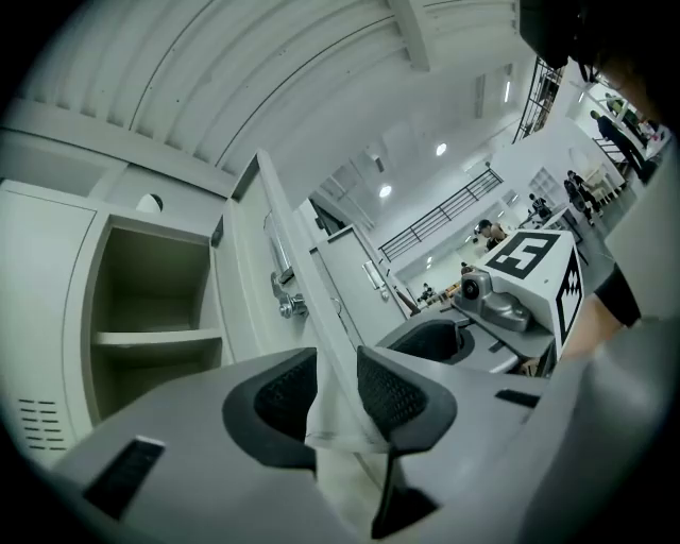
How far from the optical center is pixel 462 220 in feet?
17.408

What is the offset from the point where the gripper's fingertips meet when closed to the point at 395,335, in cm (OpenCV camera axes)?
(4.5, 0.8, 3.1)

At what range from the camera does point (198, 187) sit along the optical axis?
887 mm

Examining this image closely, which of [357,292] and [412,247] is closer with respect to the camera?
[357,292]

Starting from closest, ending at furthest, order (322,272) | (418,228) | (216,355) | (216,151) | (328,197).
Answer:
(216,355), (322,272), (216,151), (328,197), (418,228)

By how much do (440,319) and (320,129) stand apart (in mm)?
1479

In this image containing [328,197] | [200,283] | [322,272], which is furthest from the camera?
[328,197]

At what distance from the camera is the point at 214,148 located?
2.794 ft

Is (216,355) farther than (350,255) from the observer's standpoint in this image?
No

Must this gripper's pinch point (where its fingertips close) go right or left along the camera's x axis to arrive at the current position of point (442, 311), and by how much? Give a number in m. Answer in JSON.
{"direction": "right", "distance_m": 0.094}

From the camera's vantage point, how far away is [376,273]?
0.508 m

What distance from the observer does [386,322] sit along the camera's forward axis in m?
0.463

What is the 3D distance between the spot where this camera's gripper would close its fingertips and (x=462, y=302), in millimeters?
109

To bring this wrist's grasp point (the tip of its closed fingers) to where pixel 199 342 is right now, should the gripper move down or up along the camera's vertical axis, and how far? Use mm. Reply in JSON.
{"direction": "down", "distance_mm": 100}

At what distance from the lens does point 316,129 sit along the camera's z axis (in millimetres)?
1035

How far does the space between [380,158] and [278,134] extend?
4.591 meters

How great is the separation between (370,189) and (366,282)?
574.7 cm

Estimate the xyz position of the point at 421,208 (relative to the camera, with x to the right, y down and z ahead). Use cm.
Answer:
(339.0, -251.7, 600.4)

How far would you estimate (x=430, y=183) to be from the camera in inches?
229.03

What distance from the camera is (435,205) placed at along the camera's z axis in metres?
5.768

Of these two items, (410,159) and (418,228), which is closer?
(410,159)

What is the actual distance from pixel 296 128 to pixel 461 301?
5.036 feet

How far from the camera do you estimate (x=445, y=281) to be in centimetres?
586.8

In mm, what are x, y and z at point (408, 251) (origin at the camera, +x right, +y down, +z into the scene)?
(2856, -757, 6302)

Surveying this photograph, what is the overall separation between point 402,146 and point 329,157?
4.870m

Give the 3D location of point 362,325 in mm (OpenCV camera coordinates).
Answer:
(73, 171, 474)

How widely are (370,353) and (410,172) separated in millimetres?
7087
